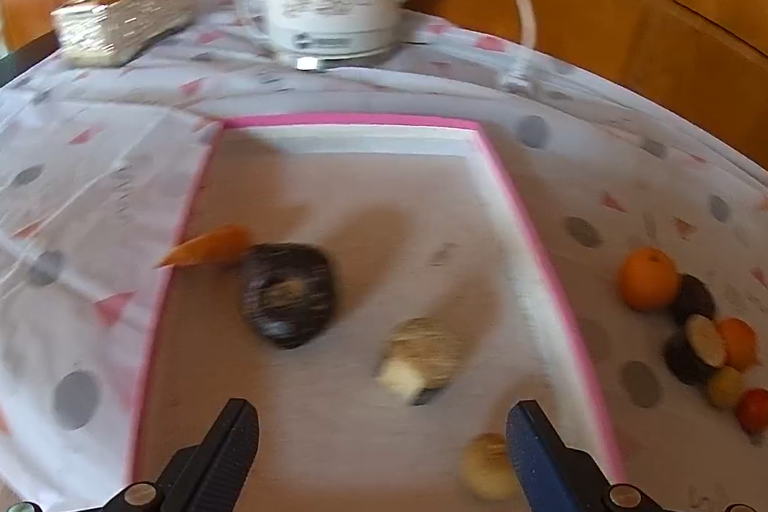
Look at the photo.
Query: Not the length, the width: how wide is the dark round fruit at (286, 281), in cm? Just the number.
Result: 4.4
